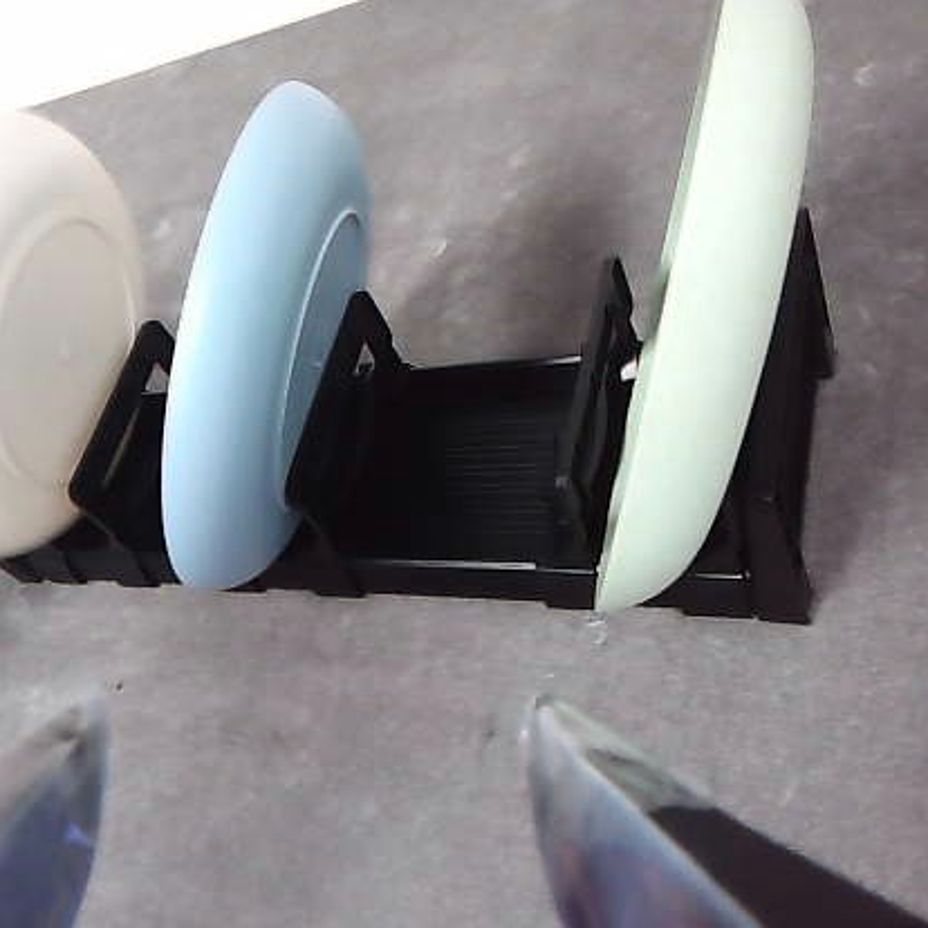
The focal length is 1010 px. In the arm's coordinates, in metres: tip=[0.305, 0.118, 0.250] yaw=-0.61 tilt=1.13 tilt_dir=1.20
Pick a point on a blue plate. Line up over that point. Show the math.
Blue plate: pixel (281, 265)
Spot straight below the gripper: below the image
Error right in the image ≈ -0.044 m
Error up in the image ≈ 0.204 m
Image right, in the arm's axes = (cos(yaw), sin(yaw)) = (cos(-0.61), sin(-0.61)) = (0.820, -0.573)
Image up, in the arm's axes = (-sin(yaw), cos(yaw)) = (0.573, 0.820)
Move = error right × image right + error up × image up = -0.044 × (0.820, -0.573) + 0.204 × (0.573, 0.820) = (0.081, 0.192) m
New position = tip + move = (0.305, 0.118) + (0.081, 0.192) = (0.386, 0.310) m
Length of the move = √(0.081² + 0.192²) = 0.208 m
Lined up to begin with (within 0.02 m)? 0.208 ≥ 0.02, so no
